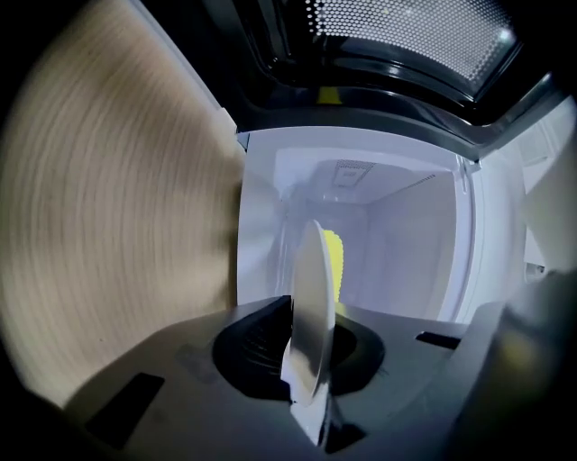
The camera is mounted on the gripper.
Camera distance of the surface at (266, 257) in cm?
11.1 centimeters.

Where in the image can you see the corn?
(335, 260)

